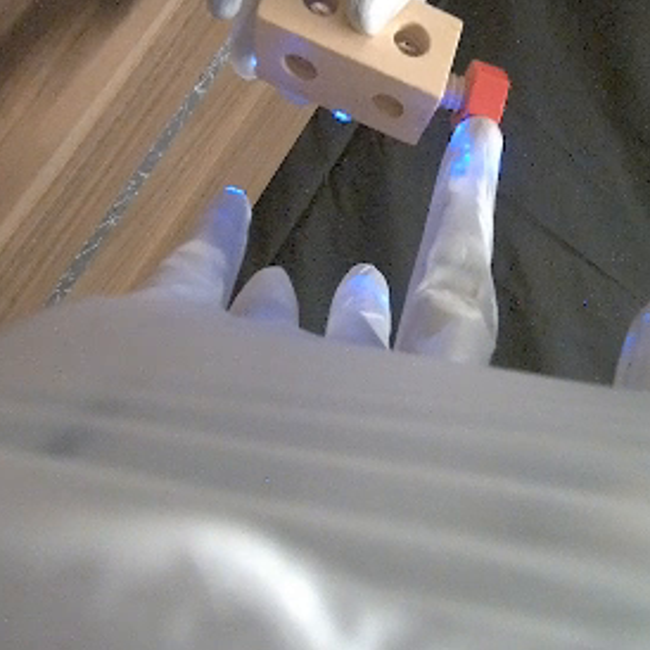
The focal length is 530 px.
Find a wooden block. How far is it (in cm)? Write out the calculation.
Pixel: (371, 77)
Endpoints: (260, 2), (444, 89)
Apparent size = sqrt((444 - 260)^2 + (89 - 2)^2) = 204 px
Real size: about 6.1 cm
Depth = focal length * real size / apparent size = 530 * 6.1 / 204 = 15.8 cm
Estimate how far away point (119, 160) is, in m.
0.33
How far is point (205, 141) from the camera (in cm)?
41.8
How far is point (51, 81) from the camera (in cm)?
24.5
